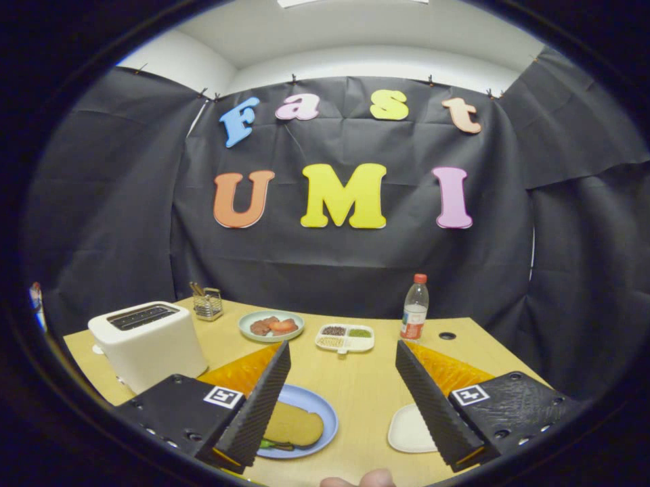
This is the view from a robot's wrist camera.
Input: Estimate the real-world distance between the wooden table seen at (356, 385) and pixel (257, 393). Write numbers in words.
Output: thirty-seven centimetres
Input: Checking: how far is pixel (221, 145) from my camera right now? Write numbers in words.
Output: one hundred one centimetres
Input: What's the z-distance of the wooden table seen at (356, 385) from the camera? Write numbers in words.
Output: thirty-four centimetres
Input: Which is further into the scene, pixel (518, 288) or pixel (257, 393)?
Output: pixel (518, 288)
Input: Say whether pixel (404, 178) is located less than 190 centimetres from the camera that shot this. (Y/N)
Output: Y
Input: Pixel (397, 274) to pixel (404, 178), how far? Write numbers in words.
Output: forty-seven centimetres
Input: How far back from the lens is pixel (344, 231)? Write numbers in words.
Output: eighty-nine centimetres
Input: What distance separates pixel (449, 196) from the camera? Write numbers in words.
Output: eighty centimetres
